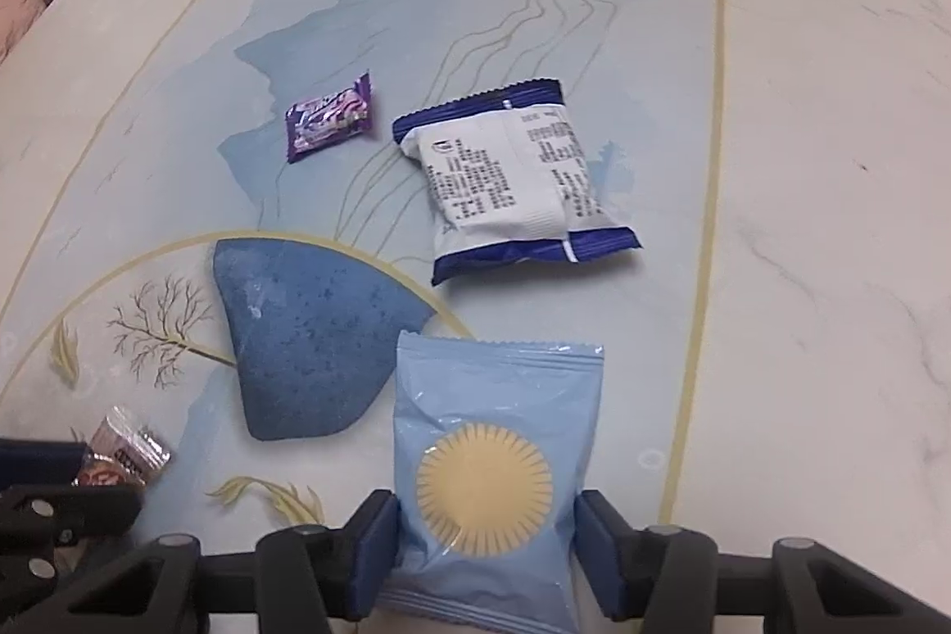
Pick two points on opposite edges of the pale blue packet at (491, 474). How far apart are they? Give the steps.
Actual span ≈ 7.2 cm
Endpoints: (480, 626), (501, 343)
Span in pixels = √((501 - 480)² + (626 - 343)²) = 284 px
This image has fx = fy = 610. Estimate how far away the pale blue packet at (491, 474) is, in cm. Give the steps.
Distance from the camera = focal length · actual span / span in pixels = 610 · 7.2 / 284 = 15.5 cm
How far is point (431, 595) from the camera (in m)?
0.139
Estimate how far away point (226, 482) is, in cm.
18.4
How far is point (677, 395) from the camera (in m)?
0.180
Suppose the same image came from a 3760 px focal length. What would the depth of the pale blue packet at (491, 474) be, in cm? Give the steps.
Distance from the camera = focal length · actual span / span in pixels = 3760 · 7.2 / 284 = 95.3 cm
